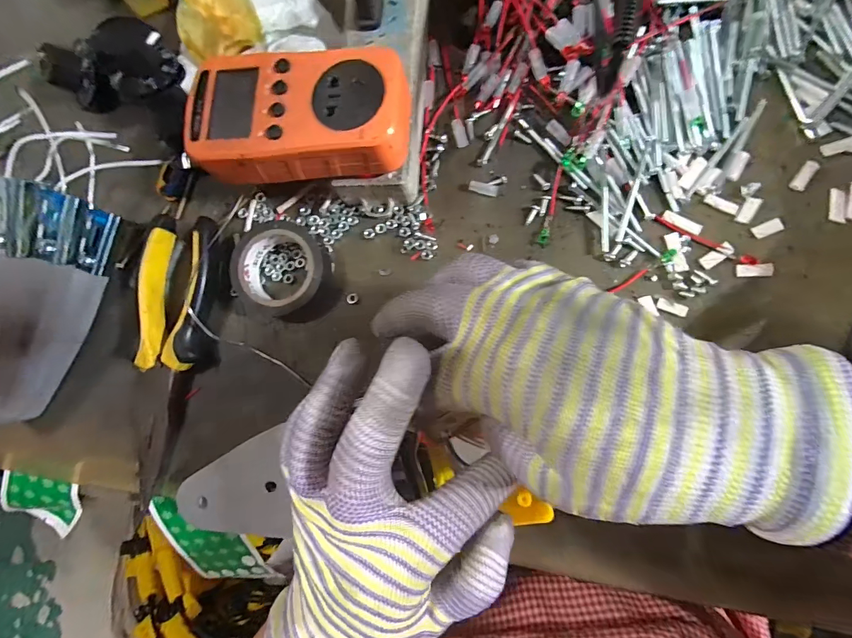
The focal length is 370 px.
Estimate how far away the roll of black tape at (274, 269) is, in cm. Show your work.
Endpoints: (229, 269), (332, 269)
Actual span ≈ 6.9 cm
Apparent span = 332 − 229 = 103 px
Depth = focal length × actual span / apparent span = 370 × 6.9 / 103 = 24.8 cm
